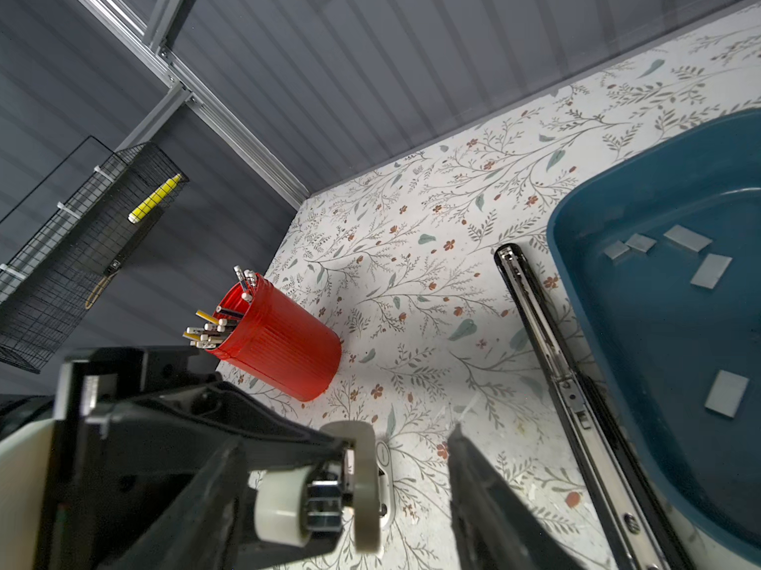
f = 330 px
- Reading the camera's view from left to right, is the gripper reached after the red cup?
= yes
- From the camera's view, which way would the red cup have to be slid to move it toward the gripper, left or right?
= right
